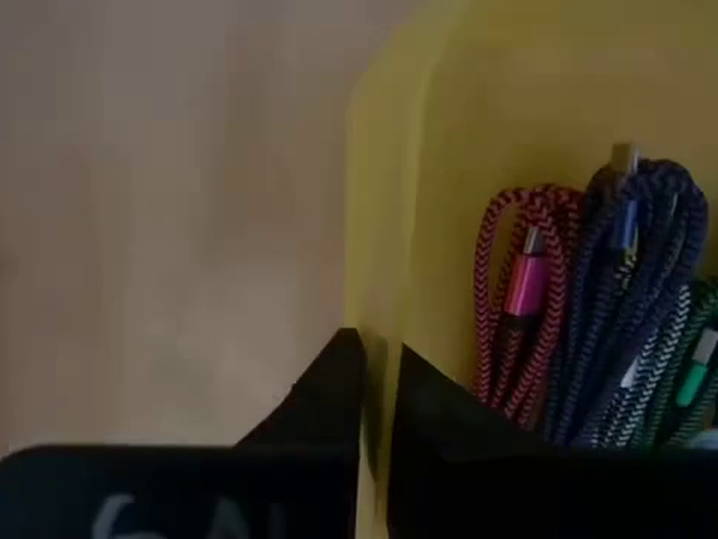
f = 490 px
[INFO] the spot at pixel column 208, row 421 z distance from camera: 144 mm
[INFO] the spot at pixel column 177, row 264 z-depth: 126 mm
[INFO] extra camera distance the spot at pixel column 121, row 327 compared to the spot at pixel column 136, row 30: 21 mm
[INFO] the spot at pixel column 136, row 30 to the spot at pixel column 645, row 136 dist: 137 mm
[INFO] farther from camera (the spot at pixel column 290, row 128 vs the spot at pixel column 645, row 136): the spot at pixel column 645, row 136
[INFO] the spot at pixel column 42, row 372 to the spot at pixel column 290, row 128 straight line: 95 mm
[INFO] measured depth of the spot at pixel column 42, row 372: 127 mm
